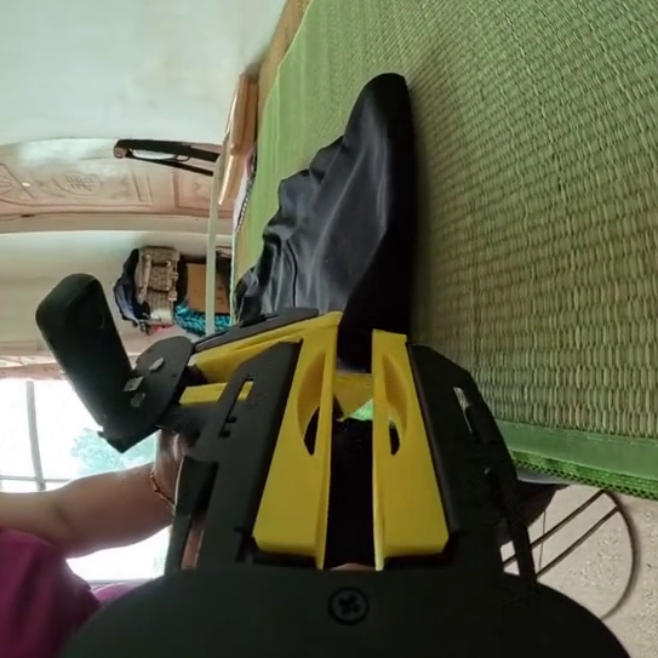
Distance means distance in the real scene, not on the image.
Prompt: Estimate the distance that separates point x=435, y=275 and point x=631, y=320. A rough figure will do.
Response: Around 0.15 m.

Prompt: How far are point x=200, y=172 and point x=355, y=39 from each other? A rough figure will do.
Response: About 1.74 m apart.

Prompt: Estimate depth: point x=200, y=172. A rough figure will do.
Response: Roughly 1.84 m.

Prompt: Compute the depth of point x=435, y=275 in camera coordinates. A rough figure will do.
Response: Roughly 0.24 m from the viewpoint.

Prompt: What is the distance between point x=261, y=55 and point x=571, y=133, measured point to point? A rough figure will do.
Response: Approximately 1.40 m.

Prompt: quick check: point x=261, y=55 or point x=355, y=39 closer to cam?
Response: That's point x=355, y=39.

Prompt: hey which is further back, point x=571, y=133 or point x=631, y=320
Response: Point x=571, y=133 is further away.

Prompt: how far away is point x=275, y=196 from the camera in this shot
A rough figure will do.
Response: That's 0.78 m.

